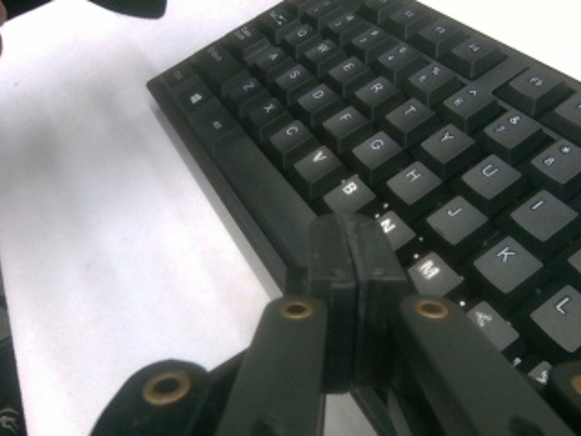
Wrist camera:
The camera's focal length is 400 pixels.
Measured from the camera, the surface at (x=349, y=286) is 3 inches away.
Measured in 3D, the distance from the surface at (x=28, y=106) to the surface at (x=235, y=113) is 6 inches.
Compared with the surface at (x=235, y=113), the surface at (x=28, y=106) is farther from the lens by 3 inches.
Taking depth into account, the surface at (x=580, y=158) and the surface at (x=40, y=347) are 8 inches apart.
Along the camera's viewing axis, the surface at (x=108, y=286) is 6 inches out.
